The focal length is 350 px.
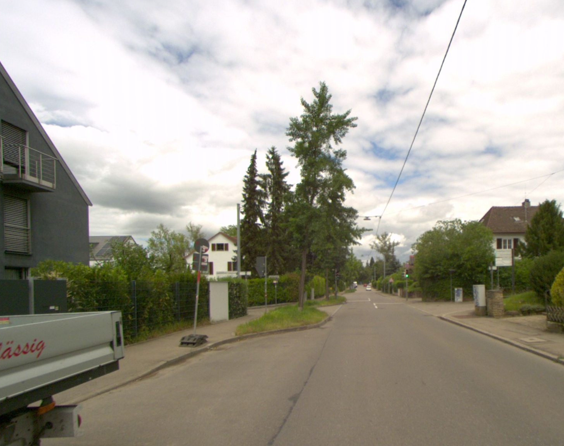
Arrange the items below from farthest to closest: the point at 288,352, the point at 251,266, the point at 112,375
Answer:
the point at 251,266
the point at 288,352
the point at 112,375

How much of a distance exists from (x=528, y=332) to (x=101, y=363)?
36.3 ft

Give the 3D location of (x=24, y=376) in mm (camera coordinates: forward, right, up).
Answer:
(2433, -1531, -962)

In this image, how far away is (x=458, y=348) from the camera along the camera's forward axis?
26.2 ft

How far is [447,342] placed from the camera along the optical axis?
29.1ft

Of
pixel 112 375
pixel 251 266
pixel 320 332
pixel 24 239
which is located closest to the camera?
pixel 112 375

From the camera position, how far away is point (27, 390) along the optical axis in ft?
8.05

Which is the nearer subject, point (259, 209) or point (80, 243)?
point (80, 243)

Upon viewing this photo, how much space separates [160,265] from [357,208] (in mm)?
28156

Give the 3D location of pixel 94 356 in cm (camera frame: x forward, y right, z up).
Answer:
(294, -139, -104)

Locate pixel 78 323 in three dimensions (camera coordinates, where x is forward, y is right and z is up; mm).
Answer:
(8680, -4306, -2289)

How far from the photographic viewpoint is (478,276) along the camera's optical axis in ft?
83.0

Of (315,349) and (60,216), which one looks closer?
(315,349)

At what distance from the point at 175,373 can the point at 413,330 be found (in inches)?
318

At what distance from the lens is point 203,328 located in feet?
44.8

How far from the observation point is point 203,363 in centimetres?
859

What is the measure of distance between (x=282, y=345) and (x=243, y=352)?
1.25m

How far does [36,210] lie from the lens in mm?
17701

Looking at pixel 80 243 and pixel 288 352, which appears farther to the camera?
pixel 80 243

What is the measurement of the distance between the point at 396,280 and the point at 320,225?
42.8m

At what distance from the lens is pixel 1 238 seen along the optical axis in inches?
633

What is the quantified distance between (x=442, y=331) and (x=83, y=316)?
33.8 ft

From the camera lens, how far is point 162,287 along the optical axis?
1200 centimetres
